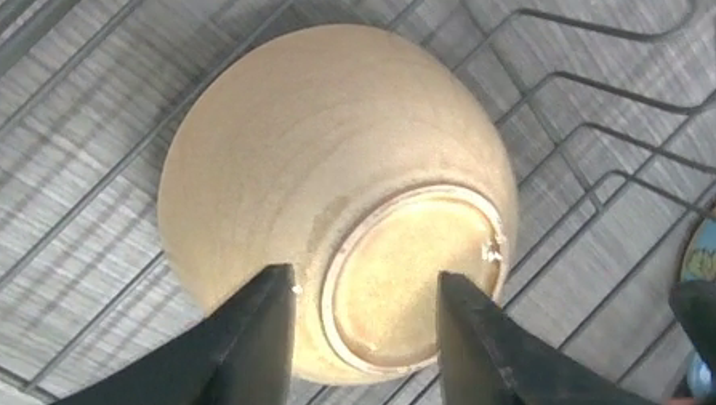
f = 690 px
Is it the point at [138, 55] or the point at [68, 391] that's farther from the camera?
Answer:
The point at [68, 391]
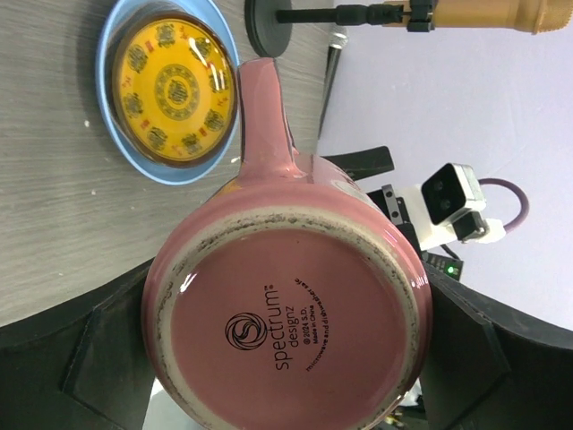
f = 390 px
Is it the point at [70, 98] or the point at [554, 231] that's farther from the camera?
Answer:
The point at [554, 231]
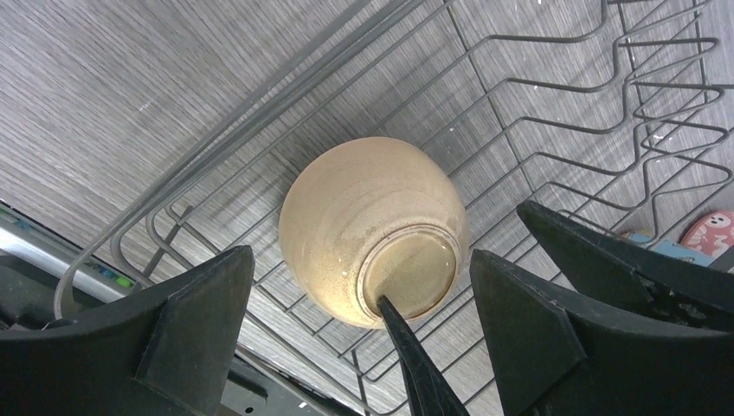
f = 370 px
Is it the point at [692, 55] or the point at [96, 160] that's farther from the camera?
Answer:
The point at [692, 55]
